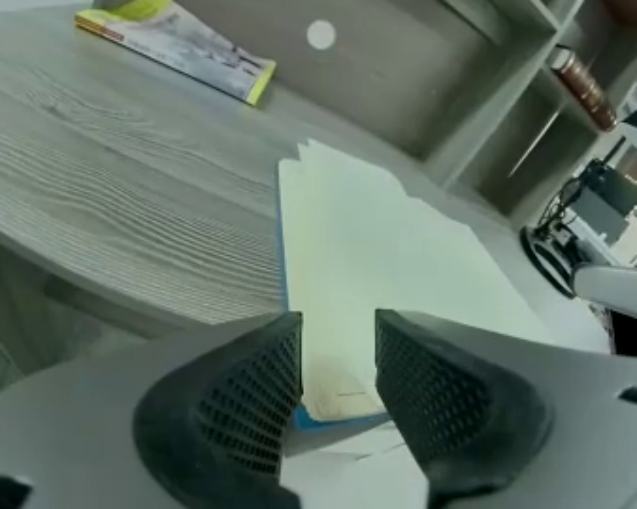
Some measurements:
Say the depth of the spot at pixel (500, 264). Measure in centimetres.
35.5

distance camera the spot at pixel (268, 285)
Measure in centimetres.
16.0

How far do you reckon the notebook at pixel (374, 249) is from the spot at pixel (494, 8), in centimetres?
49.4

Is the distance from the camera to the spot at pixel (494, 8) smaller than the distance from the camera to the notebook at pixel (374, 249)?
No.

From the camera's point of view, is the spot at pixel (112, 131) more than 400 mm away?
No.

